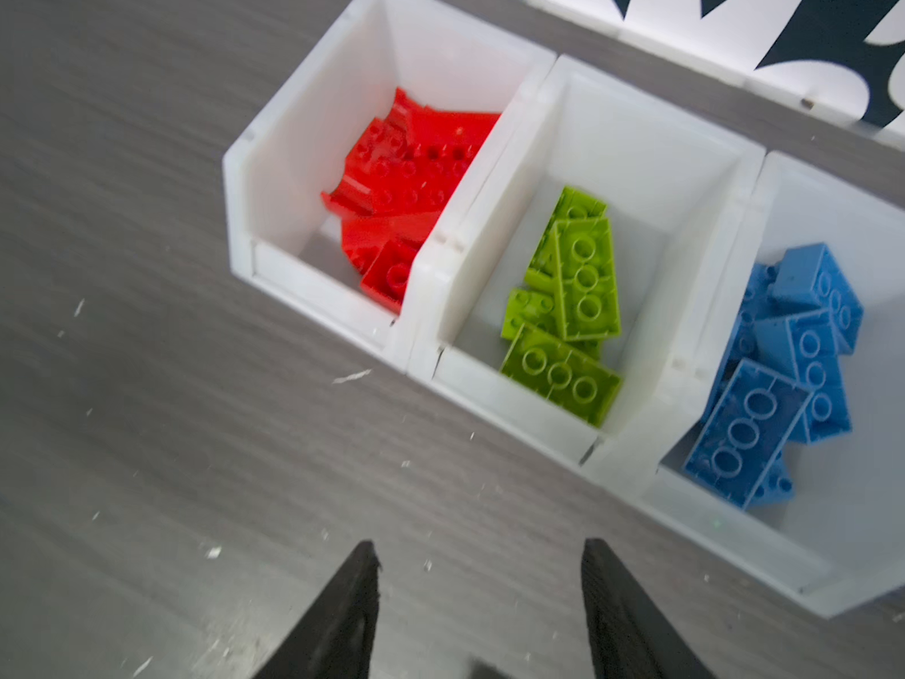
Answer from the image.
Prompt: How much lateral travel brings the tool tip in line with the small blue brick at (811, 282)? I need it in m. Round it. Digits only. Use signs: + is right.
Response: 0.18

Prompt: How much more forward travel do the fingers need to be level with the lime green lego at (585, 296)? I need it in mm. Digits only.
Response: 141

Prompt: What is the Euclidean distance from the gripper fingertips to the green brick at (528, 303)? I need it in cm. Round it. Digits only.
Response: 16

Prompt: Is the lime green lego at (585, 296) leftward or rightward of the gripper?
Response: right

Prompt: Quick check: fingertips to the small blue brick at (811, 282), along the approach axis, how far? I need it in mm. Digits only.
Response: 137

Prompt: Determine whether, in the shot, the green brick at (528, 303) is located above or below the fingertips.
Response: above

